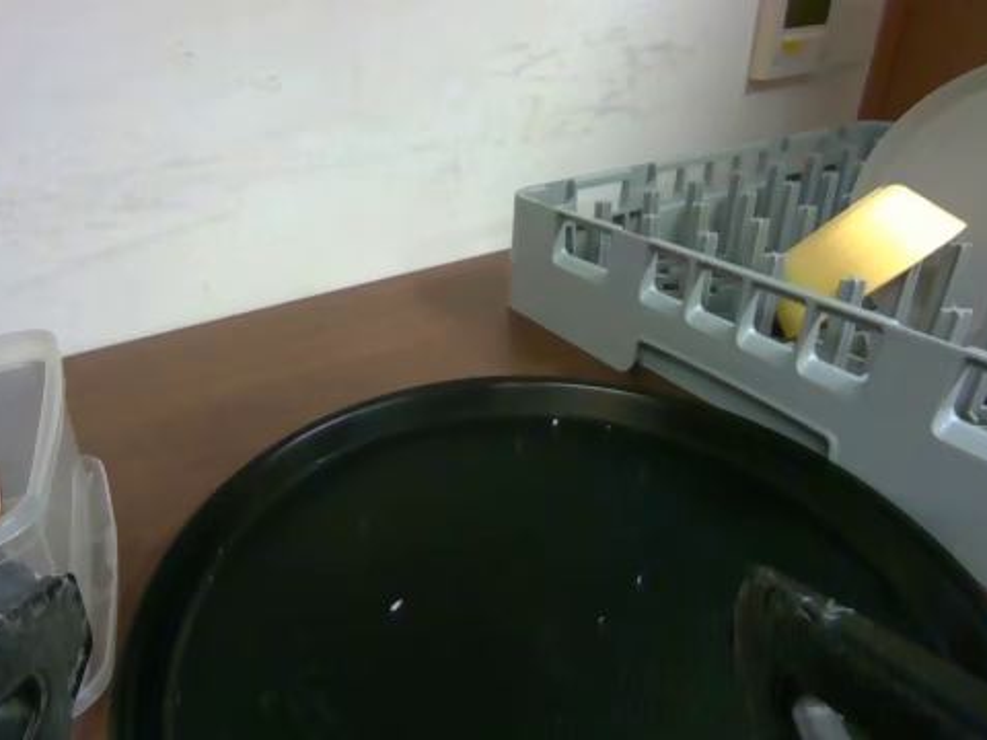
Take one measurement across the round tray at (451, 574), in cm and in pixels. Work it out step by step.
Physical span ≈ 36.2 cm
Opposite edges: (165, 558), (951, 558)
Span in pixels = 951 - 165 = 786 px
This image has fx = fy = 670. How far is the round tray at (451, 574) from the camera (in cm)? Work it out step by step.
Depth = focal length × physical span / span in pixels = 670 × 36.2 / 786 = 30.9 cm
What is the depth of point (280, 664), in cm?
28.7
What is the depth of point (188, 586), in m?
0.313
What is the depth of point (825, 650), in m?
0.075
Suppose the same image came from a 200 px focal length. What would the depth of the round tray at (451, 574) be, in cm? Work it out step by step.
Depth = focal length × physical span / span in pixels = 200 × 36.2 / 786 = 9.2 cm
